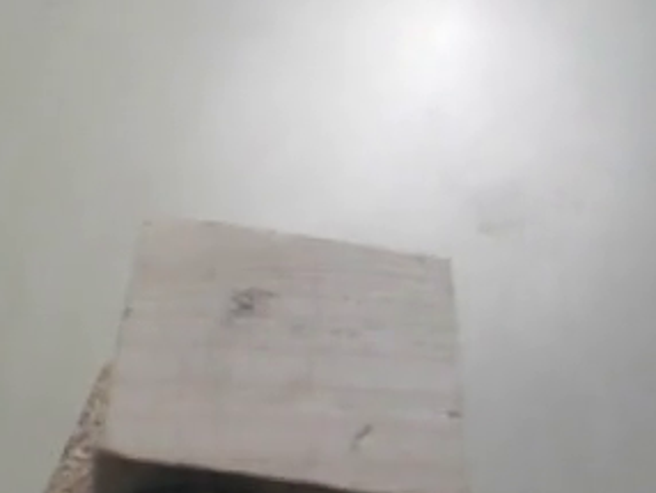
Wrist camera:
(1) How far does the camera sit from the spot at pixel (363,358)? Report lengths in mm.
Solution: It's roughly 134 millimeters from the lens.
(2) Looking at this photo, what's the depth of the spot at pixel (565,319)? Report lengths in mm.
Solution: Roughly 483 millimeters.
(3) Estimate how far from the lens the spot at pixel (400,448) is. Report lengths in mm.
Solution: Looks like 126 millimeters.
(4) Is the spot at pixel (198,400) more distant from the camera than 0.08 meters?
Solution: Yes
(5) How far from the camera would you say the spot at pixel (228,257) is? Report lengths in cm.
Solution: I'd estimate 14 centimeters.
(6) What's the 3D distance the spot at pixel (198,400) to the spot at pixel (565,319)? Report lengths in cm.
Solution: That's roughly 37 centimeters.
